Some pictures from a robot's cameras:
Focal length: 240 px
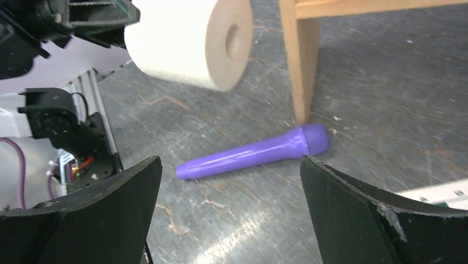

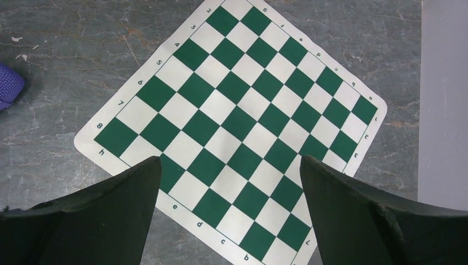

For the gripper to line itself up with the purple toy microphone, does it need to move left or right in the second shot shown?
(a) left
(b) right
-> (a)
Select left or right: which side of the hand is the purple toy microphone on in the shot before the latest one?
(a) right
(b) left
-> (a)
